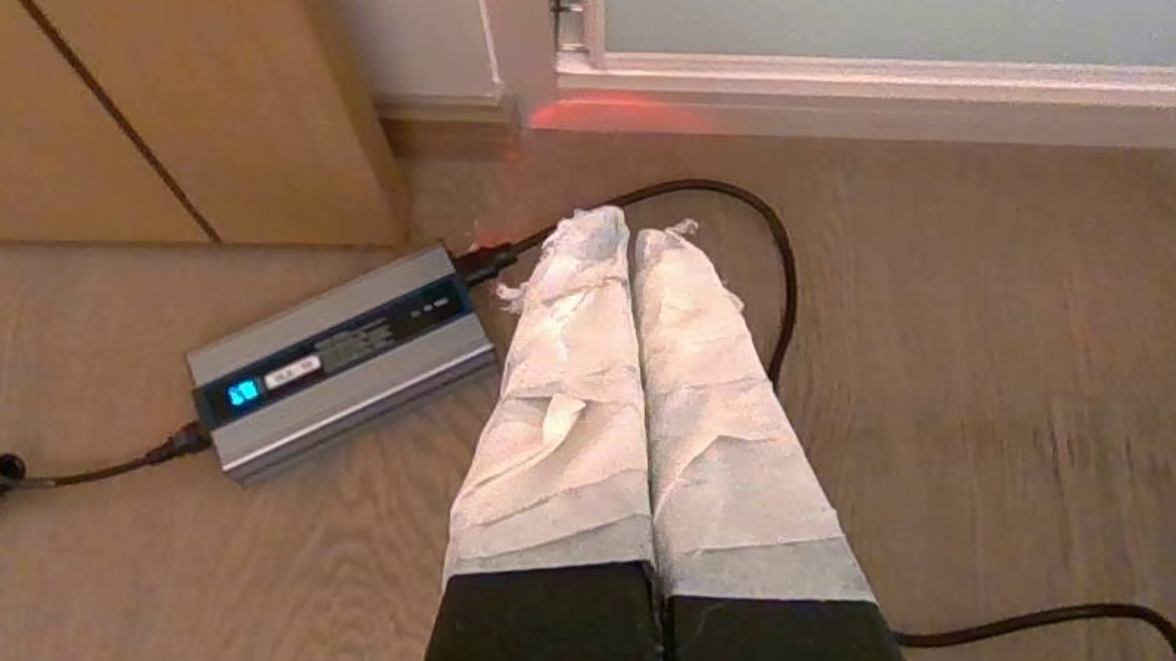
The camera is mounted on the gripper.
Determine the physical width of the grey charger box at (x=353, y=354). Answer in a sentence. The estimated width of the grey charger box at (x=353, y=354) is 110mm.
